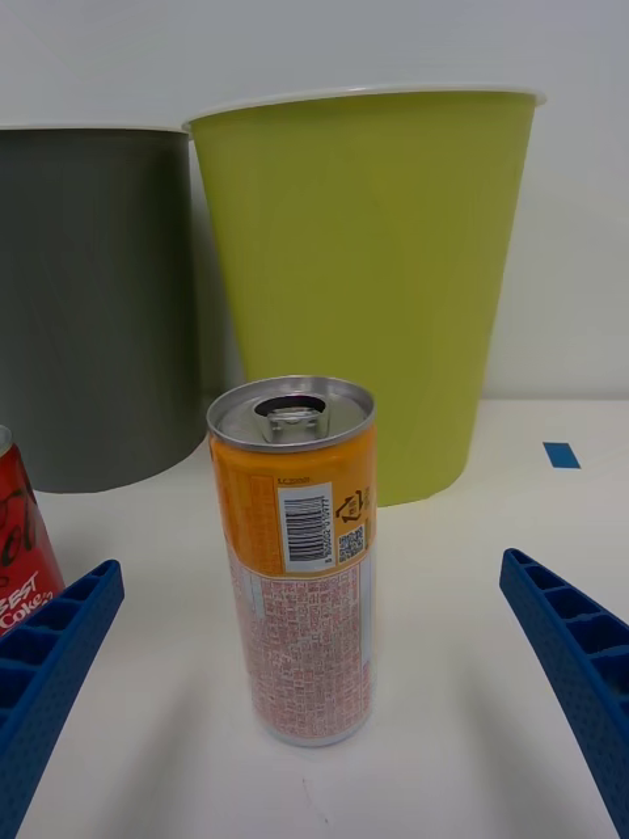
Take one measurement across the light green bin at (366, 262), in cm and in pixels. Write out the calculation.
True span: about 22.8 cm
Edges: (361, 94), (400, 503)
Apparent span = sqrt((400 - 361)^2 + (503 - 94)^2) = 411 px
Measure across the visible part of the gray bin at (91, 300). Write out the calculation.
True span: about 23.0 cm
Edges: (102, 129), (102, 490)
Apparent span = 490 - 129 = 361 px
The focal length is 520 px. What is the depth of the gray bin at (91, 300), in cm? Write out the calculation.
Depth = focal length * true span / apparent span = 520 * 23.0 / 361 = 33.1 cm
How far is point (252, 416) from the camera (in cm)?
15.6
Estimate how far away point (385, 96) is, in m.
0.215
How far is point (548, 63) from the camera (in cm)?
36.4
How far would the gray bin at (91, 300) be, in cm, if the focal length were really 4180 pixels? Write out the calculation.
Depth = focal length * true span / apparent span = 4180 * 23.0 / 361 = 266.3 cm
